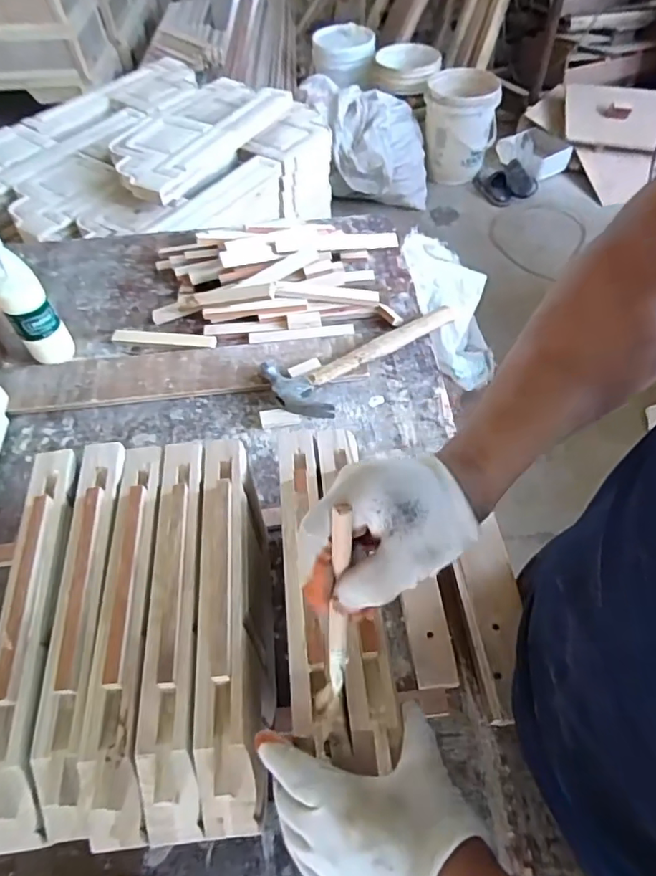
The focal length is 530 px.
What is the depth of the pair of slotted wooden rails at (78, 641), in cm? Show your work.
Edge pixels: (98, 442), (48, 843)
Physical size ≈ 34.8 cm
Size in the image = √((98 − 48)² + (843 − 442)²) = 404 px
Depth = focal length × physical size / size in the image = 530 × 34.8 / 404 = 45.7 cm
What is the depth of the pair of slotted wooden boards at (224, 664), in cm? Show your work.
Edge pixels: (206, 441), (204, 841)
Physical size ≈ 34.0 cm
Size in the image = √((206 − 204)² + (841 − 441)²) = 400 px
Depth = focal length × physical size / size in the image = 530 × 34.0 / 400 = 45.0 cm
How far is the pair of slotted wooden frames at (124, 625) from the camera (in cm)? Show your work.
Edge pixels: (126, 453), (111, 849)
Physical size ≈ 33.4 cm
Size in the image = √((126 − 111)² + (849 − 453)²) = 396 px
Depth = focal length × physical size / size in the image = 530 × 33.4 / 396 = 44.7 cm
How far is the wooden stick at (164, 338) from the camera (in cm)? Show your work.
Edge pixels: (111, 335), (216, 343)
Physical size ≈ 17.5 cm
Size in the image = √((216 − 111)² + (343 − 335)²) = 105 px
Depth = focal length × physical size / size in the image = 530 × 17.5 / 105 = 88.3 cm
